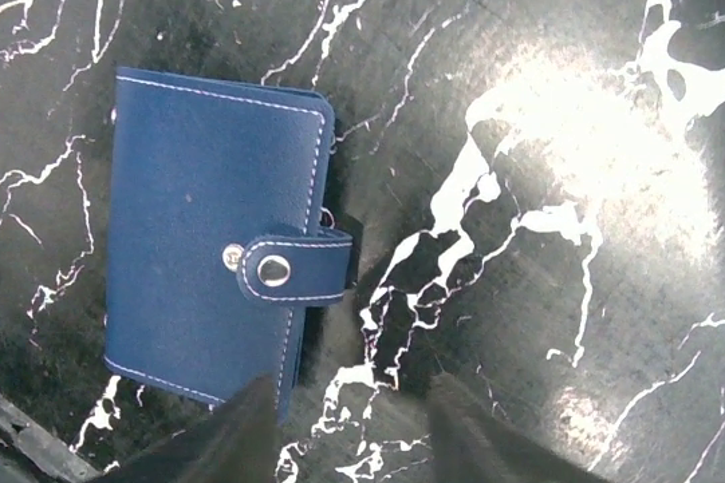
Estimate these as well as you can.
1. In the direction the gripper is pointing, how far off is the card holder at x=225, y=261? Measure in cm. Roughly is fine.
About 5 centimeters
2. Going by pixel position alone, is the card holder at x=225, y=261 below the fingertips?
No
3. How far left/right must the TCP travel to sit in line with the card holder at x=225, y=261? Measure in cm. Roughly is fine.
Left: 3 centimeters
